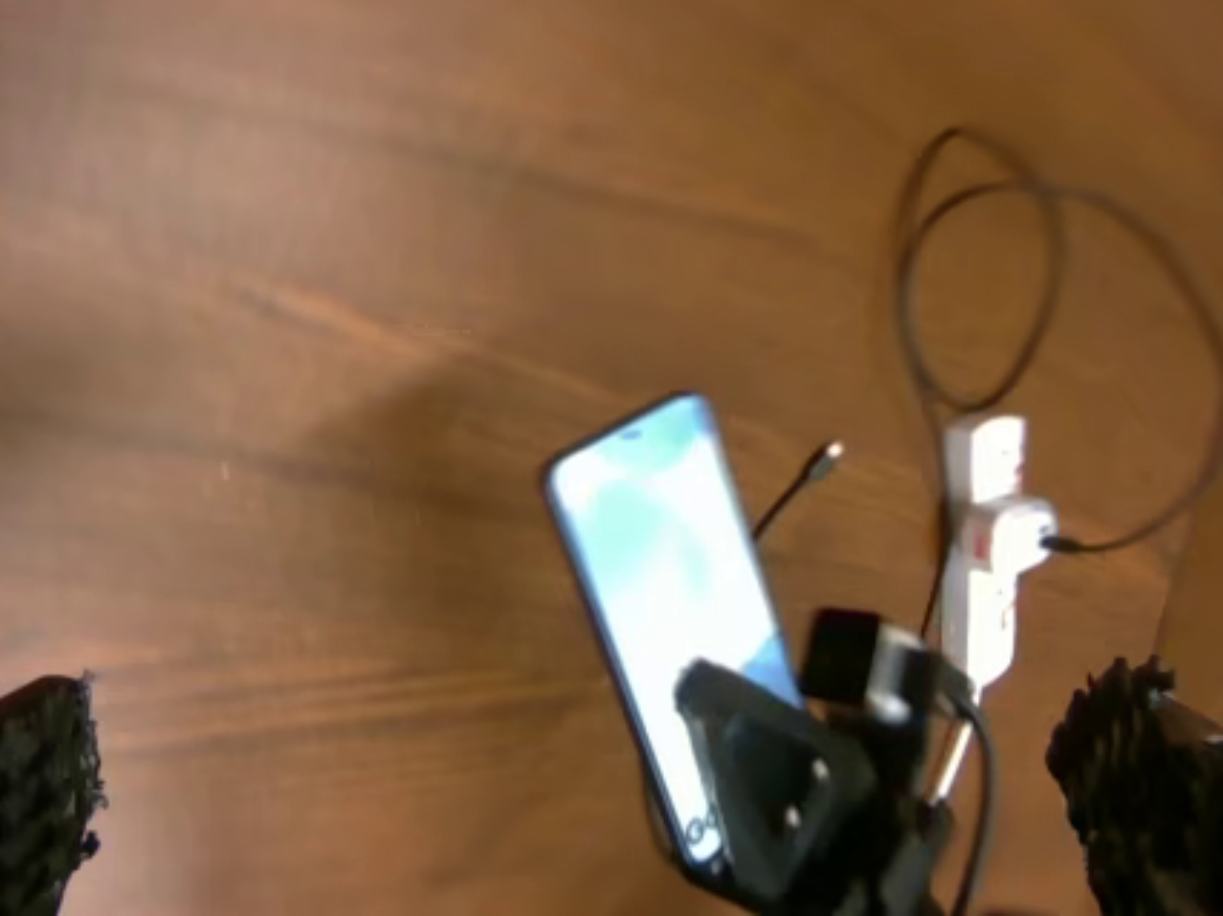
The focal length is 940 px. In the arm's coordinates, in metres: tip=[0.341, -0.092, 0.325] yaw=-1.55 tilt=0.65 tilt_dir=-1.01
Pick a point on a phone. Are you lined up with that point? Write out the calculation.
Phone: at (641, 483)
Where the gripper would land if lowered straight down: (93, 383)
Error right in the image ≈ 0.152 m
Error up in the image ≈ -0.026 m
Image right, in the arm's axes = (cos(yaw), sin(yaw)) = (cos(-1.55), sin(-1.55)) = (0.021, -1.000)
Image up, in the arm's axes = (-sin(yaw), cos(yaw)) = (1.000, 0.021)
Move = error right × image right + error up × image up = 0.152 × (0.021, -1.000) + (-0.026) × (1.000, 0.021) = (-0.023, -0.153) m
New position = tip + move = (0.341, -0.092) + (-0.023, -0.153) = (0.318, -0.245) m
Distance to move = √((-0.023)² + (-0.153)²) = 0.155 m
Lined up (within 0.02 m)? 0.155 ≥ 0.02, so no
